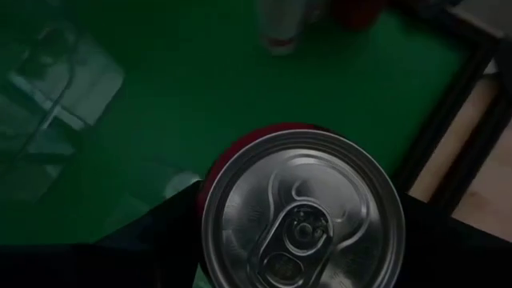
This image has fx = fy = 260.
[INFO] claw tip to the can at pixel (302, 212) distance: 4.5 centimetres
